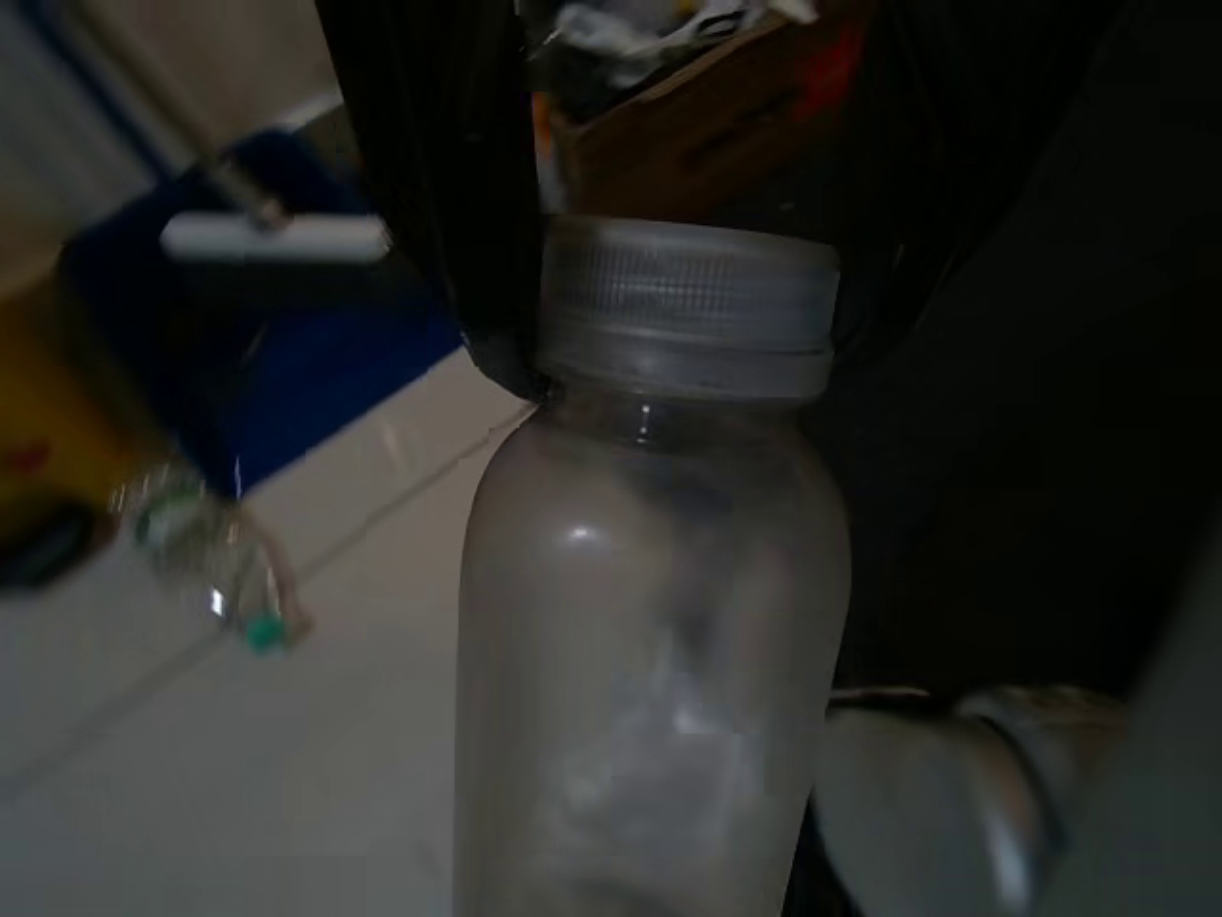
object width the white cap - 0.018m
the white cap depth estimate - 0.079m
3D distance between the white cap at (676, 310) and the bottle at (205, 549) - 0.574m
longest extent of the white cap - 0.032m
